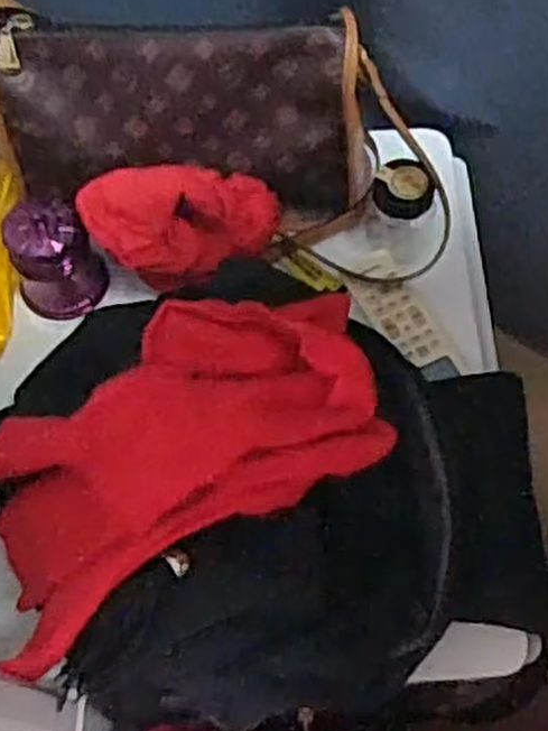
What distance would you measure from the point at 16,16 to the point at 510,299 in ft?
1.79

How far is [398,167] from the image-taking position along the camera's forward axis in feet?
2.20

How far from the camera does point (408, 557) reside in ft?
1.81

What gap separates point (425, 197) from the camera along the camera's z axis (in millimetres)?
657

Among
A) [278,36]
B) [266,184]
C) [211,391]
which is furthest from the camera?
[266,184]

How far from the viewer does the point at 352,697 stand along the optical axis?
49.3cm

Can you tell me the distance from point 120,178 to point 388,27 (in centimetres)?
24.1

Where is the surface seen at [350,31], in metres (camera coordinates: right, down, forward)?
(0.052, -0.227, 0.618)

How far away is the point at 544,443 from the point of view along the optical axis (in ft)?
3.79

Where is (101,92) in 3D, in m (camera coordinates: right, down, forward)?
(-0.118, -0.187, 0.627)

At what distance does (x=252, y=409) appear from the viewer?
467 millimetres

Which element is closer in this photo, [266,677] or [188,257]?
[266,677]

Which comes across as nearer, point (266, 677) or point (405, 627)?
point (266, 677)

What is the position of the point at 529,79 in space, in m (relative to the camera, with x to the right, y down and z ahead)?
(0.198, -0.221, 0.693)

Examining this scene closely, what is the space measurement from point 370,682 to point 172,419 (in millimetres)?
191

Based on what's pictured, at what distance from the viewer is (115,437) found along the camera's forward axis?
45.3 centimetres

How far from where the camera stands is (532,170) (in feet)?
2.52

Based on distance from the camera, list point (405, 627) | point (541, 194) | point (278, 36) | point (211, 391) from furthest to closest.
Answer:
1. point (541, 194)
2. point (278, 36)
3. point (405, 627)
4. point (211, 391)

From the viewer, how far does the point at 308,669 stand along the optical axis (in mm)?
478

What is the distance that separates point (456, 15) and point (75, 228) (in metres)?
0.32

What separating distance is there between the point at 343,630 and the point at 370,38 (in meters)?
0.46

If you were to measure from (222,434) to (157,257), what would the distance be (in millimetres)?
224

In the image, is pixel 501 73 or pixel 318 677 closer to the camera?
pixel 318 677
